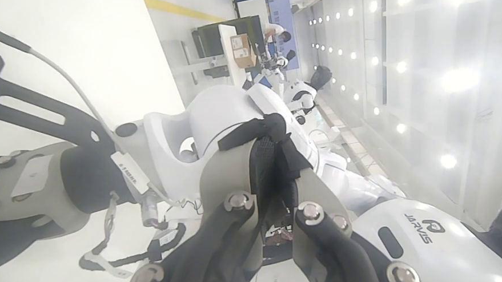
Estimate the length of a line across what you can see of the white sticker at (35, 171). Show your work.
True size ≈ 3.2 cm
Opposite edges: (25, 194), (44, 155)
Apparent size = √((44 − 25)² + (194 − 155)²) = 43 px
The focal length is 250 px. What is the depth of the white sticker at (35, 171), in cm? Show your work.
Depth = focal length × true size ÷ apparent size = 250 × 3.2 ÷ 43 = 18.6 cm
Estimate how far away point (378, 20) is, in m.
6.02
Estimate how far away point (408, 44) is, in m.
5.34
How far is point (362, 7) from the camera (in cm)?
631.1
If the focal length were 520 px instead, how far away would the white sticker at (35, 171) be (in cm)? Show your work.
Depth = focal length × true size ÷ apparent size = 520 × 3.2 ÷ 43 = 38.7 cm
